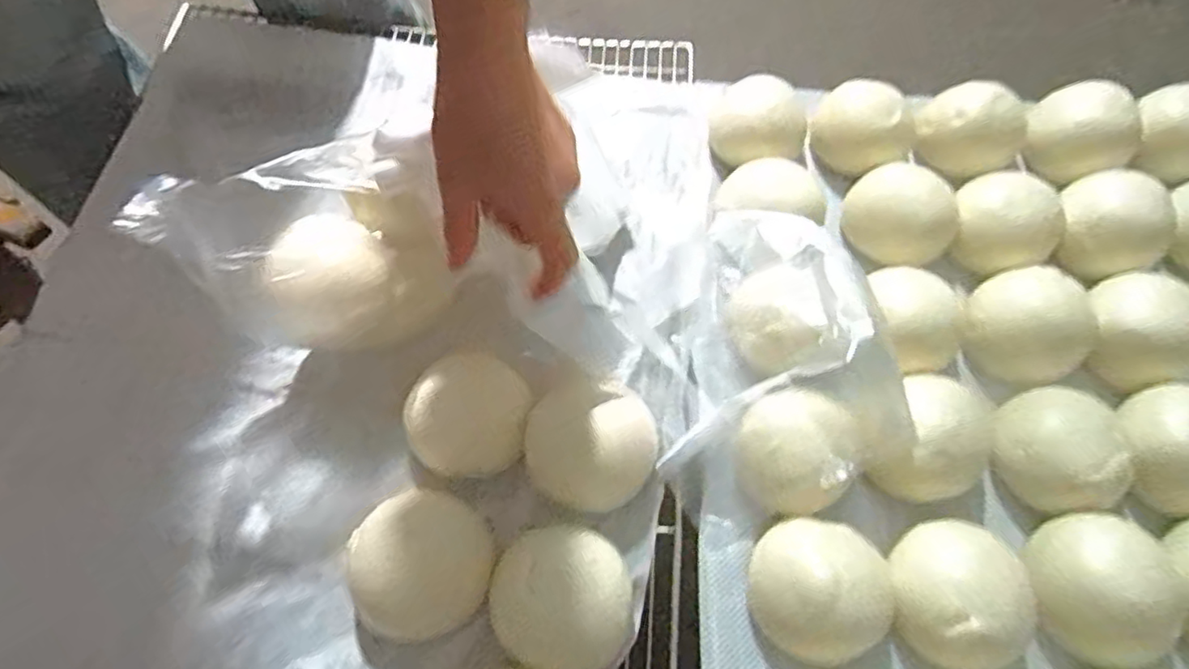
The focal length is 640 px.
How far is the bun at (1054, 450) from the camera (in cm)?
43.8
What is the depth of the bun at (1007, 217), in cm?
51.6
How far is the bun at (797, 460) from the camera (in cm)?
41.6
